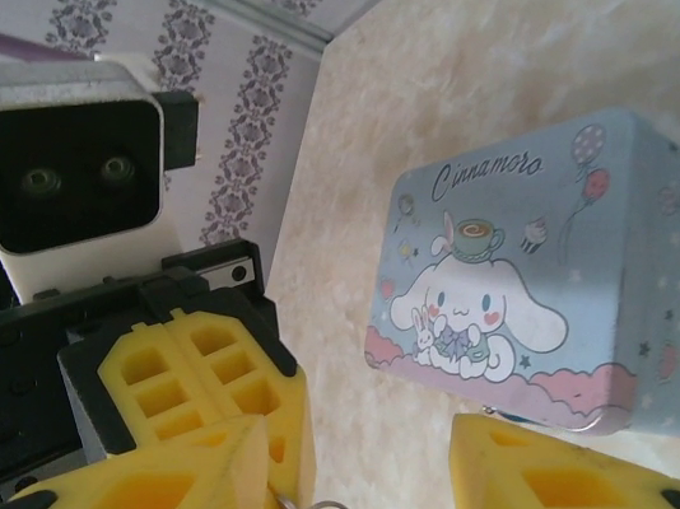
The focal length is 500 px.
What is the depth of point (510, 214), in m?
0.236
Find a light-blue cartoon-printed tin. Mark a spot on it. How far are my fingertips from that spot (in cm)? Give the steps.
Where the fingertips would meet: at (360, 438), depth ≈ 9.3 cm
Light-blue cartoon-printed tin: at (550, 279), depth ≈ 20.7 cm
Forward = object depth - fingertip depth = 20.7 - 9.3 = 11.4 cm
Right of the fingertips ≈ 8.0 cm
Down from the fingertips ≈ -2.3 cm
Straight-line distance = √(forward² + right² + down²) = √(11.4² + 8.0² + (-2.3)²) = 14.1 cm
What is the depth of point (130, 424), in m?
0.113
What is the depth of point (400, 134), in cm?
51.1
